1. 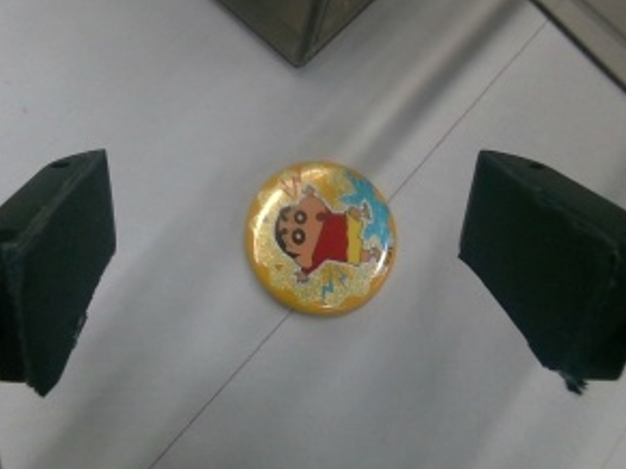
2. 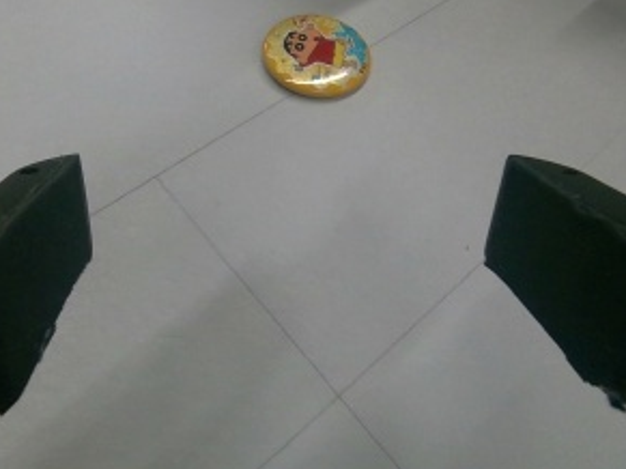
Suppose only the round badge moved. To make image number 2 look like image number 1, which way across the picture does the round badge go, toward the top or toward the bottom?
toward the bottom
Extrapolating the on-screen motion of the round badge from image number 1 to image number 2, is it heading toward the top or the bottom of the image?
the top
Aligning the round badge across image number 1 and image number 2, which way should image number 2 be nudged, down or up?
down
